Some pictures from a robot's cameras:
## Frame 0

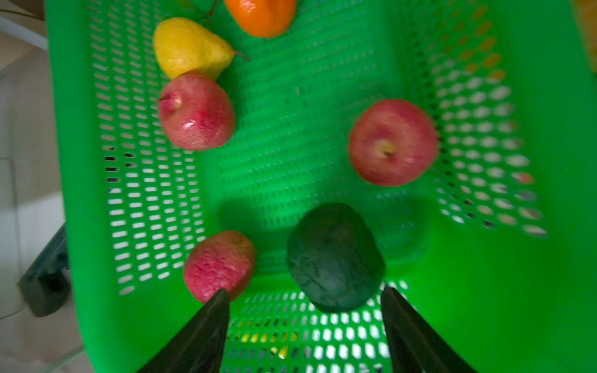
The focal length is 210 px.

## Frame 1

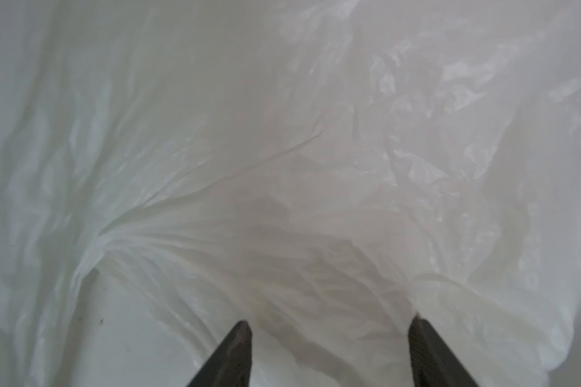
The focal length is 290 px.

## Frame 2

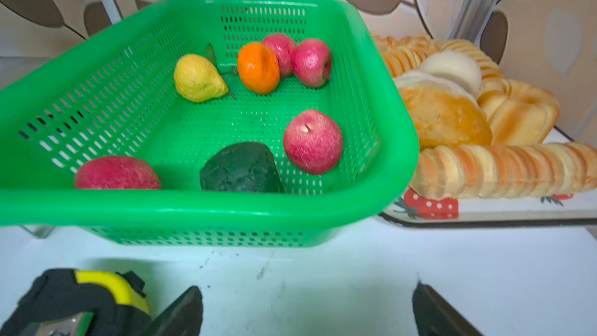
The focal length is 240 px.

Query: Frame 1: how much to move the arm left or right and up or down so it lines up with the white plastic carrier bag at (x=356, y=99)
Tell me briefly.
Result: Just 0.5in right and 2.3in up.
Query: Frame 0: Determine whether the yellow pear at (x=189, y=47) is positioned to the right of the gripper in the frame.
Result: nope
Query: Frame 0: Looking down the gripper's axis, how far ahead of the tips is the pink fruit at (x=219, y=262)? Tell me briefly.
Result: Looks like 2.1in.
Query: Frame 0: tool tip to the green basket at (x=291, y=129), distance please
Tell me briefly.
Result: Looks like 5.6in.
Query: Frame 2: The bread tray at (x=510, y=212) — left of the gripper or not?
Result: nope
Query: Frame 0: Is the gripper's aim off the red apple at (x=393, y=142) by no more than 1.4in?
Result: nope
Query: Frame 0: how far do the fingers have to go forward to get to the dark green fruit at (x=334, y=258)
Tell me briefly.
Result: It's 1.1in.
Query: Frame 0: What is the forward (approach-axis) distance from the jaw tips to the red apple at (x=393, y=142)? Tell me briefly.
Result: Around 2.5in forward.
